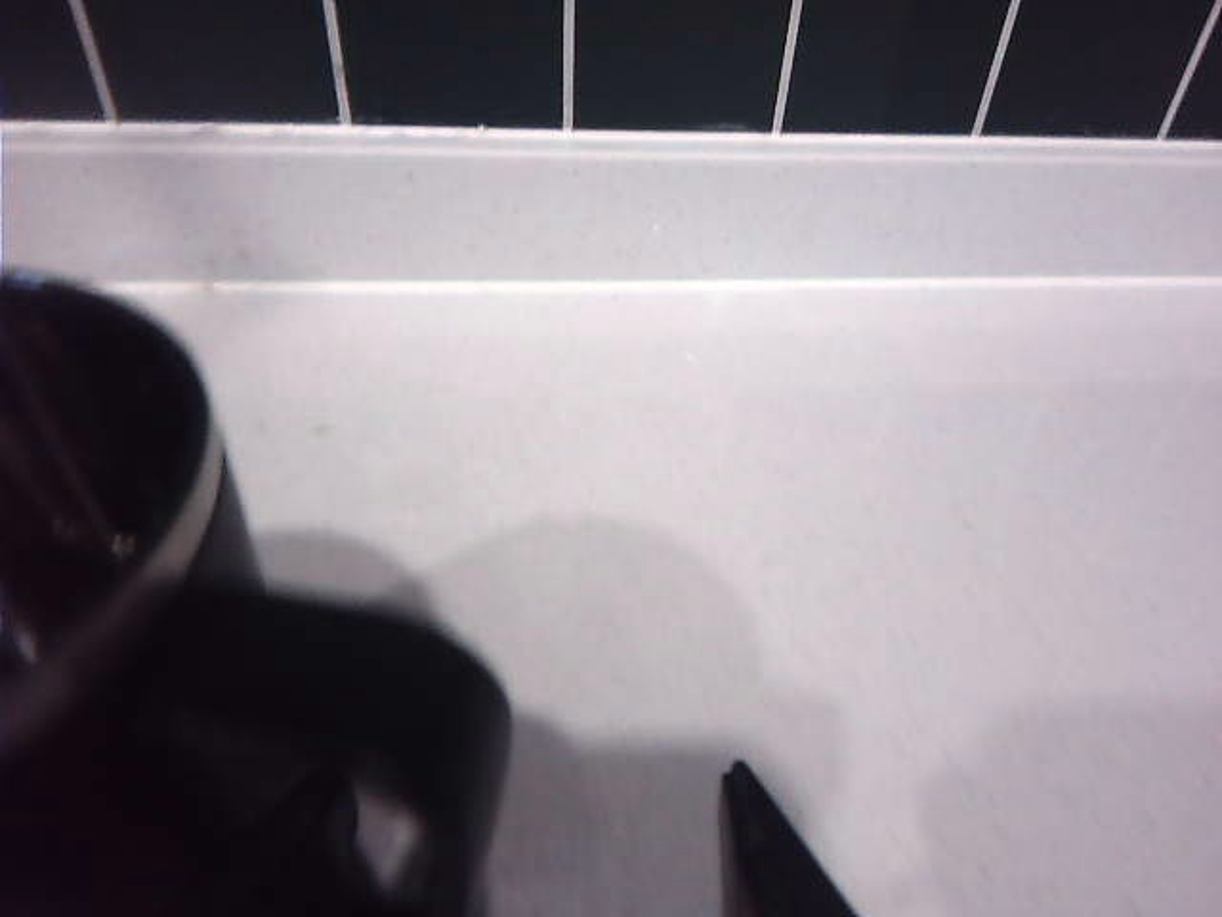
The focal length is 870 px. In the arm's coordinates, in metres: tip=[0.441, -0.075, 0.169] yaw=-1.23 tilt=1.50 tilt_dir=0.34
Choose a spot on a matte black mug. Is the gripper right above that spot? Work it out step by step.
Matte black mug: at (201, 726)
Going straight down, the gripper lands: below the image
Offset right in the image ≈ -0.031 m
Offset up in the image ≈ -0.006 m, after correcting for the viewing angle (in raw pixels, the point is above the landing spot)
Image right, in the arm's axes = (cos(yaw), sin(yaw)) = (cos(-1.23), sin(-1.23)) = (0.334, -0.942)
Image up, in the arm's axes = (-sin(yaw), cos(yaw)) = (0.942, 0.334)
Move = offset right × image right + offset up × image up = -0.031 × (0.334, -0.942) + (-0.006) × (0.942, 0.334) = (-0.016, 0.027) m
Goal = tip + move = (0.441, -0.075) + (-0.016, 0.027) = (0.425, -0.048) m
Length of the move = √((-0.016)² + 0.027²) = 0.031 m
Lined up (within 0.02 m)? 0.031 ≥ 0.02, so no
